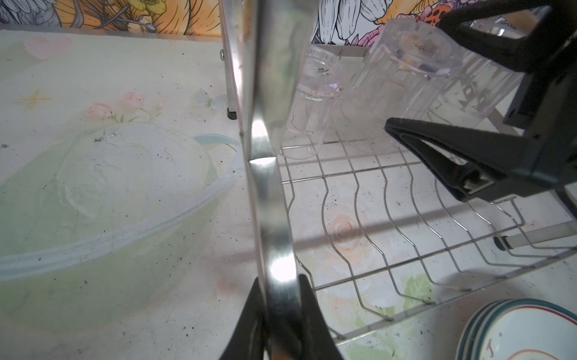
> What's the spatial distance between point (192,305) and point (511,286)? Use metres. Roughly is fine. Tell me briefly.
A straight line from point (192,305) to point (511,286) would be 0.34 meters long.
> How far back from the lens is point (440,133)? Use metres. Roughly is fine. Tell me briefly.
Measured from the camera, point (440,133) is 0.13 meters away.
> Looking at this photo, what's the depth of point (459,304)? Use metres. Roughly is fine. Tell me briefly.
Along the camera's viewing axis, point (459,304) is 0.21 meters out.
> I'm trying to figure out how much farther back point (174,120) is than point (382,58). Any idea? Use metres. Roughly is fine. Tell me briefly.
With point (382,58) set to zero depth, point (174,120) sits at 0.10 meters.
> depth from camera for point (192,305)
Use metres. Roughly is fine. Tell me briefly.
Point (192,305) lies at roughly 0.17 meters from the camera.
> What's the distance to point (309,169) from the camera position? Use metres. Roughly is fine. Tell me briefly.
In this image, the depth of point (309,169) is roughly 0.26 meters.
